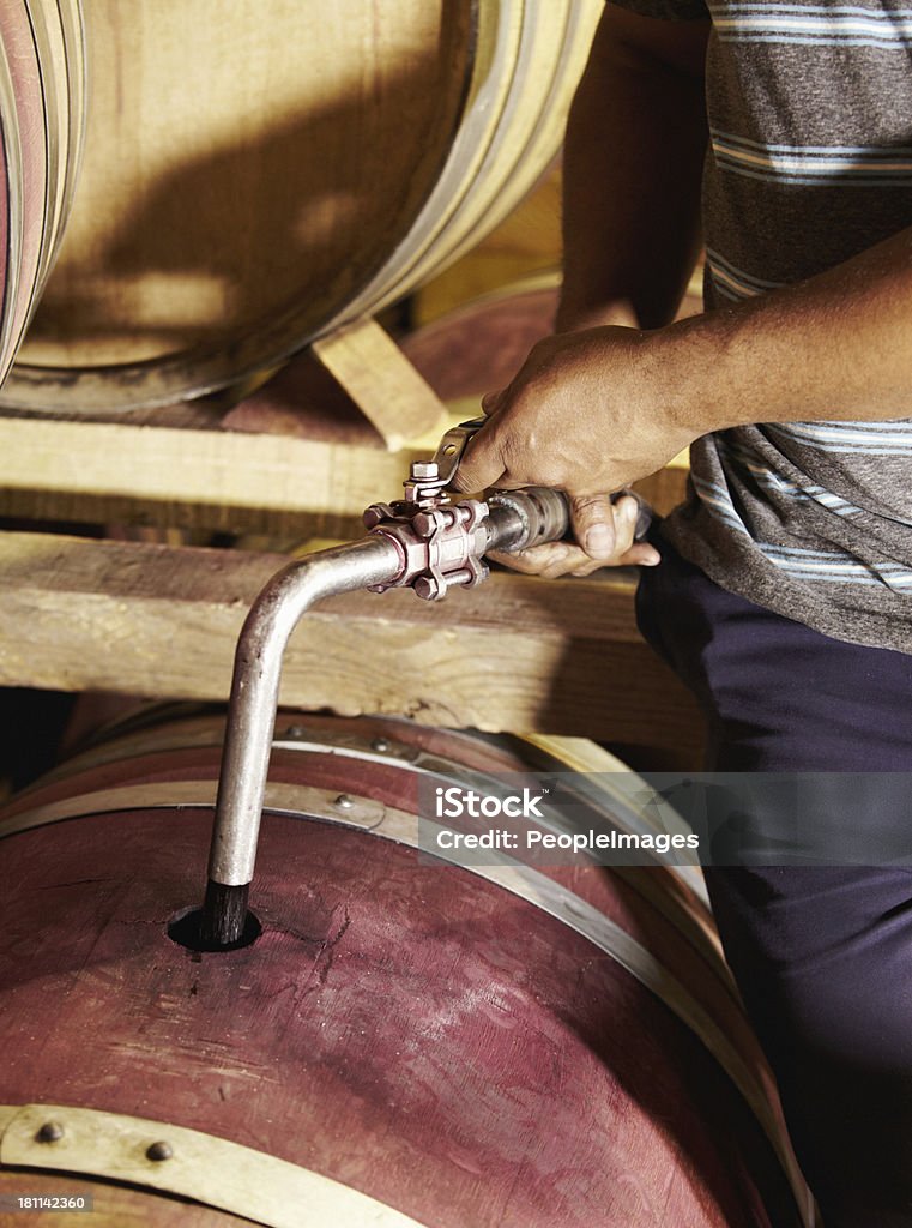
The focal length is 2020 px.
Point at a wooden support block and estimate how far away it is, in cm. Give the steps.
Position in the image: (381, 380)
Edges: (336, 331), (426, 429)
Size in pixels = √((426 − 336)² + (429 − 331)²) = 133 px
Physical size ≈ 11.0 cm
Distance from the camera = focal length × physical size / size in pixels = 2020 × 11.0 / 133 = 167.1 cm
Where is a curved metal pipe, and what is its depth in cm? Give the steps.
Position in the image: (264, 708)
Edges: (201, 932), (322, 553)
Size in pixels = √((322 − 201)² + (932 − 553)²) = 398 px
Physical size ≈ 20.9 cm
Distance from the camera = focal length × physical size / size in pixels = 2020 × 20.9 / 398 = 106.1 cm
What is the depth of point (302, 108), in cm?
151.9
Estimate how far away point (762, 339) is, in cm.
108.1
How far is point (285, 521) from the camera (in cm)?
166.4
